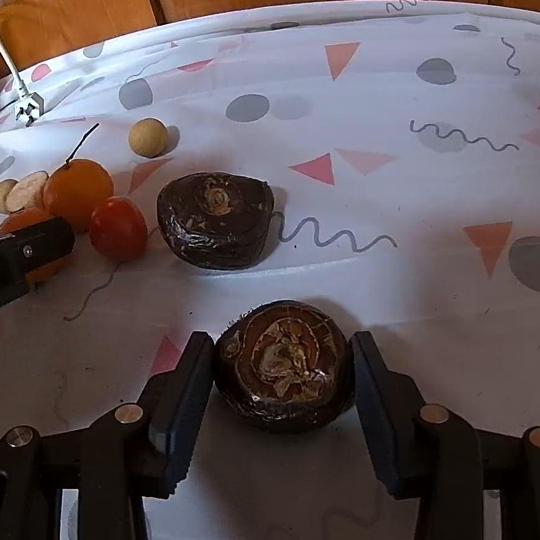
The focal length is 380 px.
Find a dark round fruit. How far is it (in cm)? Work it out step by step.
Position in the image: (282, 364)
Edges: (232, 407), (340, 331)
Size in pixels = √((340 - 232)² + (407 - 331)²) = 132 px
Real size ≈ 3.9 cm
Distance = focal length · real size / size in pixels = 380 · 3.9 / 132 = 11.2 cm
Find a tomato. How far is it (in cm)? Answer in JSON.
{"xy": [119, 231], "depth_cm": 15.6}
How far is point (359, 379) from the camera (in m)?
0.099
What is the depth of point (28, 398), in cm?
11.9
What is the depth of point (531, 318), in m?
0.116
